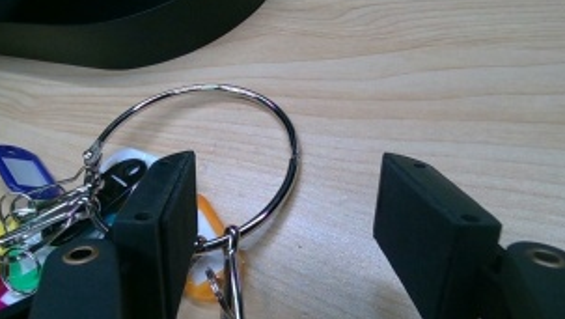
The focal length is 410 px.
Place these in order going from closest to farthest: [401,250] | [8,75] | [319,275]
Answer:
1. [401,250]
2. [319,275]
3. [8,75]

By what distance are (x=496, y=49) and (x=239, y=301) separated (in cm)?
14.3

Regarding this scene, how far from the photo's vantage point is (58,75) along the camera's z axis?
234mm

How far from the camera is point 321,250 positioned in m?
0.131

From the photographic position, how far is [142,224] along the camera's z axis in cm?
7.0

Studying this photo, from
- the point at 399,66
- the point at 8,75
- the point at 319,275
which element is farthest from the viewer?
the point at 8,75

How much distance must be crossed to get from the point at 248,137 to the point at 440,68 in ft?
0.275

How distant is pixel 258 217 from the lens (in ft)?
0.445

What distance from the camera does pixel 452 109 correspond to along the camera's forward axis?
0.157 m

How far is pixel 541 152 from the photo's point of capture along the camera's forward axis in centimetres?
13.8

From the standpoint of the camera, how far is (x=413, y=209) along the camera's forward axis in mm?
84

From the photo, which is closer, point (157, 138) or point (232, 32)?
point (157, 138)

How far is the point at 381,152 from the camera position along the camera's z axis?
0.151 metres

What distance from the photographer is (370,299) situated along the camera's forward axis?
0.119 meters

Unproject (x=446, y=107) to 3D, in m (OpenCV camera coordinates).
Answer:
(0.062, -0.020, 0.158)

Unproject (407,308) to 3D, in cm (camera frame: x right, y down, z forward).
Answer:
(3.5, 4.2, 11.6)

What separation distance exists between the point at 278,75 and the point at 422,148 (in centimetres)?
7.5

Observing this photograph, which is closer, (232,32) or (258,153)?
(258,153)

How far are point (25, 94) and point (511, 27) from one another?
10.03 inches

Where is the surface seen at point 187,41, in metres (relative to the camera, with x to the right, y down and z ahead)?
(-0.050, -0.062, 0.213)

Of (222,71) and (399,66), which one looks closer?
(399,66)

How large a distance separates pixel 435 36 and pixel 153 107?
0.134m

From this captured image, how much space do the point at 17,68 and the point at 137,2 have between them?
0.089 meters
